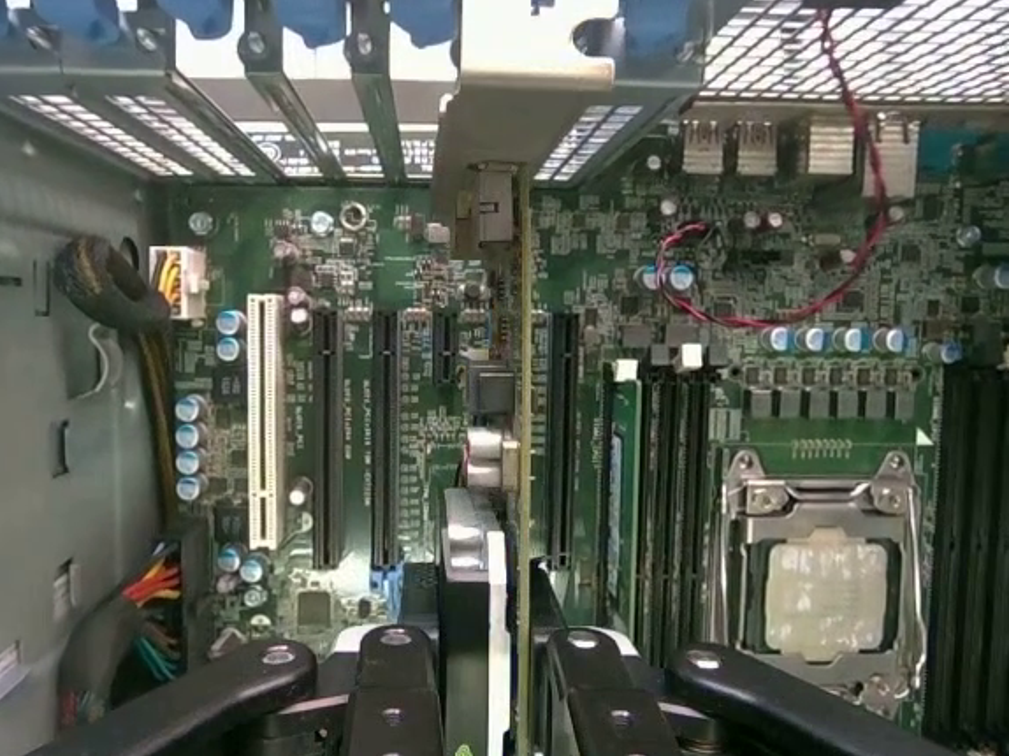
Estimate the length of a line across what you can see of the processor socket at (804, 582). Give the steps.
Real size ≈ 7.6 cm
Endpoints: (714, 582), (918, 582)
Size in the image = 918 − 714 = 204 px
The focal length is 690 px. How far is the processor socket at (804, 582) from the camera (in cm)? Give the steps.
Depth = focal length × real size ÷ size in the image = 690 × 7.6 ÷ 204 = 25.7 cm
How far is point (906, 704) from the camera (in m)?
0.25
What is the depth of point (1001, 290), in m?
0.25
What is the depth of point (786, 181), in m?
0.23
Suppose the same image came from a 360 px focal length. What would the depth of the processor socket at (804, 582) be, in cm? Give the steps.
Depth = focal length × real size ÷ size in the image = 360 × 7.6 ÷ 204 = 13.4 cm
